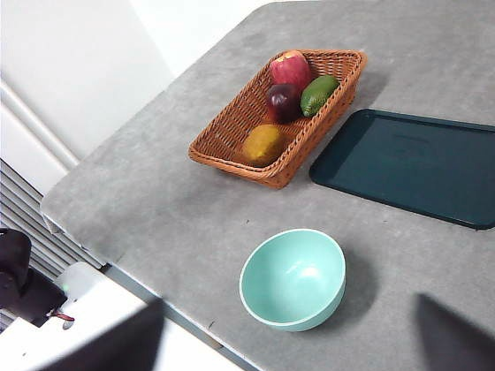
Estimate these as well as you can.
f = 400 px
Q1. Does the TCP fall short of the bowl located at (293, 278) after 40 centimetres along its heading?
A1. Nope

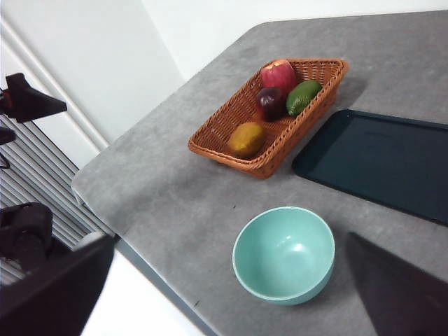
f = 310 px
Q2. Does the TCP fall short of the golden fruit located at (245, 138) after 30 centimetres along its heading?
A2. Yep

